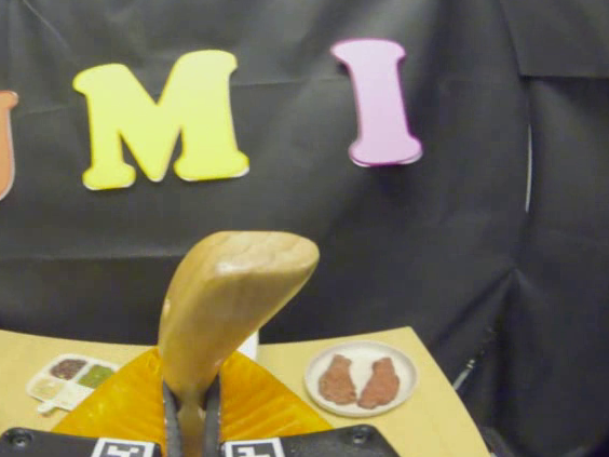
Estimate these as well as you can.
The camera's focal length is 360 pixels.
**The spot at pixel <243, 53> is less than 40 centimeters from camera, true?**
no

**How far into the scene is the spot at pixel <343, 21>, counting from the camera? (Unit: cm)**
64.6

**Quick one: the wooden spoon at <228, 299> nearer the lens than the spot at pixel <12, 62>?**
yes

**Can you tell how far the spot at pixel <78, 312> is from the camera? (Unit: cm)**
67.5

**Which of the two, the spot at pixel <173, 170> or the spot at pixel <366, 387>, is further from the camera?**
spot at pixel <173, 170>

